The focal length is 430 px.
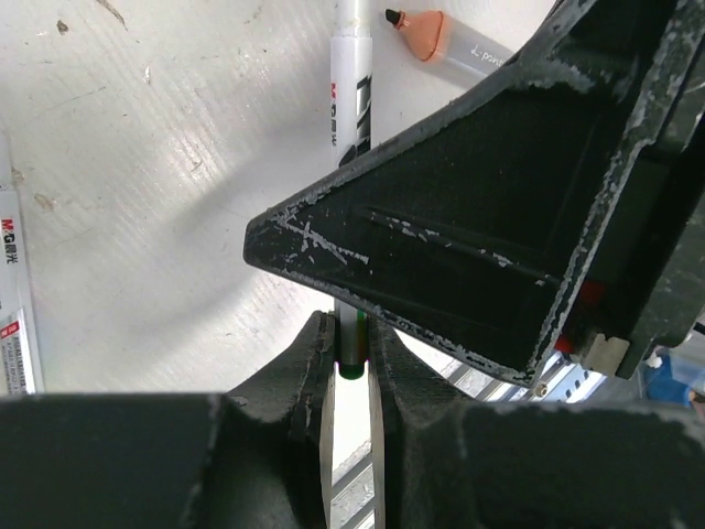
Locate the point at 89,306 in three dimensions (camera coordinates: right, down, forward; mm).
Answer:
(-103, 15, 167)

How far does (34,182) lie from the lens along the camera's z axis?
0.496ft

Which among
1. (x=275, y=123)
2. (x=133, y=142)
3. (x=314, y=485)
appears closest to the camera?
(x=314, y=485)

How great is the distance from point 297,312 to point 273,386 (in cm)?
12.5

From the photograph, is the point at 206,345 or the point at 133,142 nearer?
the point at 133,142

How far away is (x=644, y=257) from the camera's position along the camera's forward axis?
9.2 centimetres

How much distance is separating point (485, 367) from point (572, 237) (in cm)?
3.3

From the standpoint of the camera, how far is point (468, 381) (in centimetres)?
27.6

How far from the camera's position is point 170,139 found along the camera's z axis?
168 mm

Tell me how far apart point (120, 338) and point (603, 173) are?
176 millimetres

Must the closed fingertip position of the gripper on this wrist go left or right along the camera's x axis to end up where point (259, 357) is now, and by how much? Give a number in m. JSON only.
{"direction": "left", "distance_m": 0.044}

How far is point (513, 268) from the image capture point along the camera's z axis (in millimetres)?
91

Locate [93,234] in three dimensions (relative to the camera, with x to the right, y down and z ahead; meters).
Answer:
(-0.099, -0.013, 0.163)

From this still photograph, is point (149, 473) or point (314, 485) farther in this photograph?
point (314, 485)

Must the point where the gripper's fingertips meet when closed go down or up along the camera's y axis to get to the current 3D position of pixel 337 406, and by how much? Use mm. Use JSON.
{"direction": "down", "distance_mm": 55}

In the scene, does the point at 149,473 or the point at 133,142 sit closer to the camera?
the point at 149,473

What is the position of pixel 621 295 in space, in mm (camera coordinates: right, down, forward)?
(60, 6, 96)

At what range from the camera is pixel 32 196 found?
0.498 ft

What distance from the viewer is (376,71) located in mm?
200

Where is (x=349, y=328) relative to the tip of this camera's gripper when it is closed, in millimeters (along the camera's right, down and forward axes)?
(-1, 0, -21)

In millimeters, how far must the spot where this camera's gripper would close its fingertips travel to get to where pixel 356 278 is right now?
44

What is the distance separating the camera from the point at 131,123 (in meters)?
0.16

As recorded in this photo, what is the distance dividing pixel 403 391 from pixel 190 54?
15.3 cm

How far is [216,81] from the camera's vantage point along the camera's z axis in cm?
17.1

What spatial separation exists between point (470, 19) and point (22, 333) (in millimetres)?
240

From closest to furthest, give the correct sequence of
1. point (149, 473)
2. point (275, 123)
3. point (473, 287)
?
point (149, 473), point (473, 287), point (275, 123)

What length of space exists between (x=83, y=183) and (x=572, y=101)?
16.1cm
